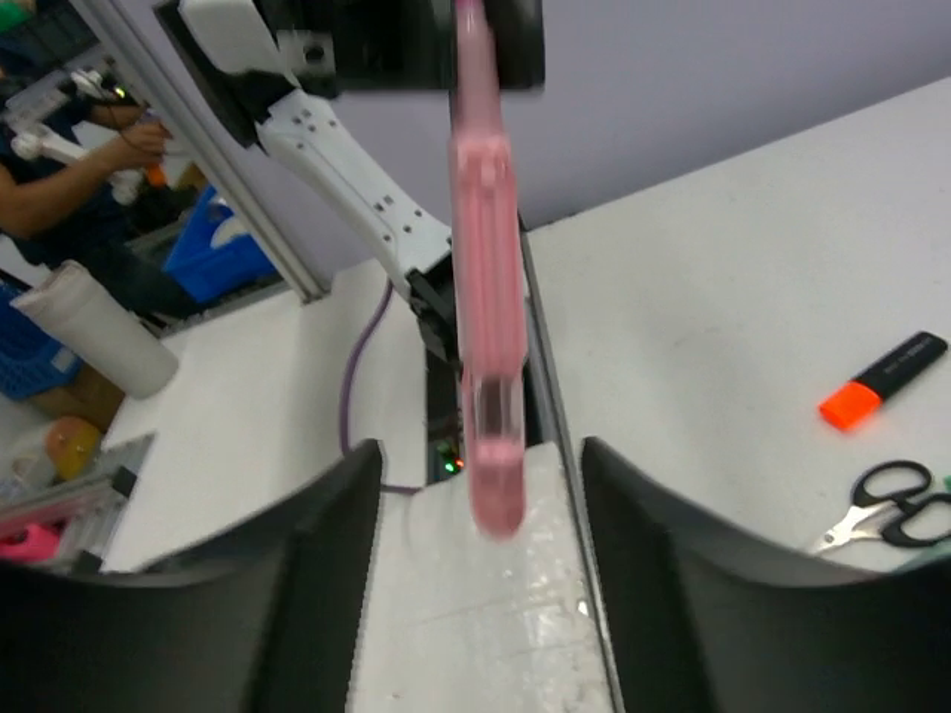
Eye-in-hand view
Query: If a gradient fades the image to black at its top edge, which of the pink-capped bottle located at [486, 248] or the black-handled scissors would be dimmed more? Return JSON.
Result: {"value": "the pink-capped bottle"}
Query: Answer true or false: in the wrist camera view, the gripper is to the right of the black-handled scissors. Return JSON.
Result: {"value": "false"}
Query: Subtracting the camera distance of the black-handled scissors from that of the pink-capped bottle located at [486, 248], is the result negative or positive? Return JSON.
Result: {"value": "negative"}
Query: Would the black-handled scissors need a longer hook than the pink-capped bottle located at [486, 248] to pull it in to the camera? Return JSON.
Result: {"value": "yes"}
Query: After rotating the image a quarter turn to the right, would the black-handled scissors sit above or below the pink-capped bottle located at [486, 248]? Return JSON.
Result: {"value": "below"}
